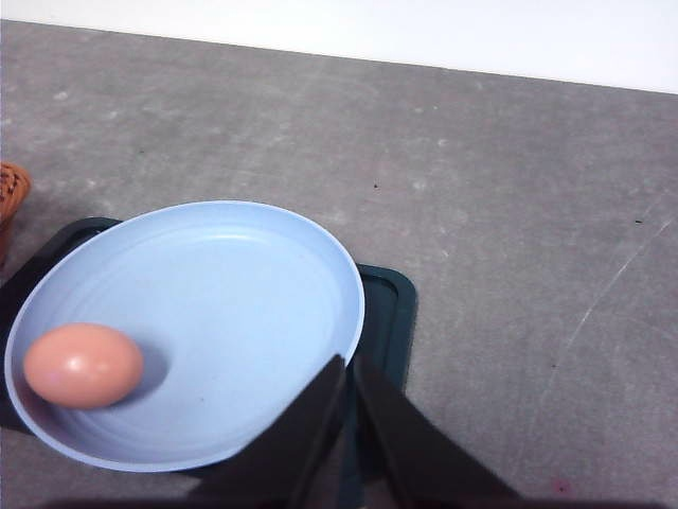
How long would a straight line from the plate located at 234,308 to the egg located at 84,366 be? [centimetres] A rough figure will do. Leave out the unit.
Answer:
9
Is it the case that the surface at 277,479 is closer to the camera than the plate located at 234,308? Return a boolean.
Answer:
True
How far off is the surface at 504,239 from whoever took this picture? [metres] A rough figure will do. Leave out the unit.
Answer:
0.38
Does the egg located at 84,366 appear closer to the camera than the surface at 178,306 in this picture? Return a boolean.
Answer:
True
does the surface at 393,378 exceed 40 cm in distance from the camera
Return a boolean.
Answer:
False
